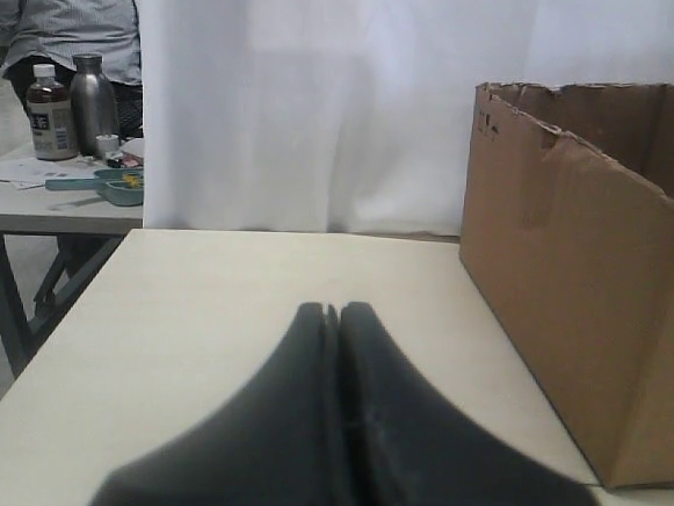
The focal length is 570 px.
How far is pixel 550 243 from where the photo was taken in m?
0.421

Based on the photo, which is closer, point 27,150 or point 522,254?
point 522,254

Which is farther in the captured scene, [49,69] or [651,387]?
[49,69]

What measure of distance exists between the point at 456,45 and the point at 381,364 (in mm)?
588

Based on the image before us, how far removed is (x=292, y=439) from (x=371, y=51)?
1.961 ft

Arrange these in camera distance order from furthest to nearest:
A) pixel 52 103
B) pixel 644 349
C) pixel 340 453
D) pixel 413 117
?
pixel 52 103
pixel 413 117
pixel 644 349
pixel 340 453

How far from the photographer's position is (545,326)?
44.1cm

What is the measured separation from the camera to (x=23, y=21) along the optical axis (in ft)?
3.429

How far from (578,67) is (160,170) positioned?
492mm

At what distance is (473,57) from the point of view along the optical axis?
618mm

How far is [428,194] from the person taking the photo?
2.267 ft

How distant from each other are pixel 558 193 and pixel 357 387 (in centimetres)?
35.8

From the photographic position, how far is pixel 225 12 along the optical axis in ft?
1.949

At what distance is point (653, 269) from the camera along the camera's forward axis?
31.0cm

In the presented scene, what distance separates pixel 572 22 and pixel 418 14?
6.56 inches

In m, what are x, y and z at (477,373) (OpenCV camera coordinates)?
(0.115, 0.098, 0.474)

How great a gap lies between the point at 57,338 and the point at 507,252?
0.398 meters

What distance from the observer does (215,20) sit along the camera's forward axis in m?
0.598

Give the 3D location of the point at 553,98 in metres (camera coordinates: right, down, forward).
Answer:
(0.219, -0.157, 0.570)

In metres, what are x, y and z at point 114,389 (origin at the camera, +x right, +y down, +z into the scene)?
(-0.169, 0.103, 0.447)

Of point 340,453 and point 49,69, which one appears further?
point 49,69

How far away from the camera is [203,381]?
458mm

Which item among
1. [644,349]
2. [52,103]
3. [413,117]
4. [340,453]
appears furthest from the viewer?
[52,103]
